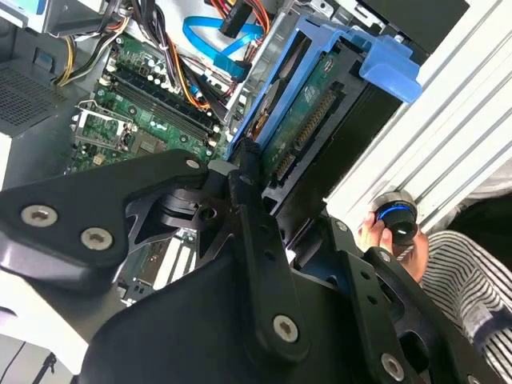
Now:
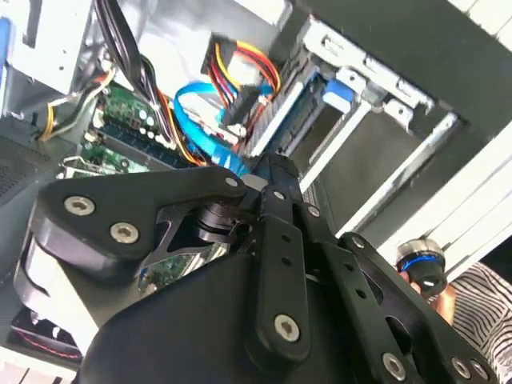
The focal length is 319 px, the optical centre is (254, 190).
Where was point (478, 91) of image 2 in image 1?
[417, 13]
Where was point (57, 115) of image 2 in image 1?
[75, 61]
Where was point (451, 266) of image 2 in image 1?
[423, 217]
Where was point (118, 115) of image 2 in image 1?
[128, 64]
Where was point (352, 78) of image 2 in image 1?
[323, 5]
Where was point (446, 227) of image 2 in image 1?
[417, 180]
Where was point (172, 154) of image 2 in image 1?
[174, 100]
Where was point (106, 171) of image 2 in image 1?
[116, 115]
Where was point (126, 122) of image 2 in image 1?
[135, 71]
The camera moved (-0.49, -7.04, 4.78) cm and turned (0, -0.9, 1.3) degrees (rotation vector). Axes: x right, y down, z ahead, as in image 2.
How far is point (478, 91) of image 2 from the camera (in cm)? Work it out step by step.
In image 1: (417, 13)
Lens distortion: small
With the camera's turn undone = (417, 13) rotated by (0, 0.9, -1.3) degrees = (419, 8)
Disparity in y = 8 - 91 = -83 px
Pixels from centre = 8 - 190 = -182 px
Depth = (focal length × move down - pixels from centre × move ahead) / disparity = (319 × (-7.04) - (-182) × 4.78) / (-83) = (-2245.76 - (-869.96)) / (-83) = -1375.8 / (-83) = 16.6 cm
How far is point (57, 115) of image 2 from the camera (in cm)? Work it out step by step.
In image 1: (75, 61)
Lens distortion: small
With the camera's turn undone = (75, 61) rotated by (0, 0.9, -1.3) degrees = (79, 66)
Disparity in y = 66 - 115 = -49 px
Pixels from centre = 66 - 190 = -124 px
Depth = (focal length × move down - pixels from centre × move ahead) / disparity = (319 × (-7.04) - (-124) × 4.78) / (-49) = (-2245.76 - (-592.72)) / (-49) = -1653.04 / (-49) = 33.7 cm
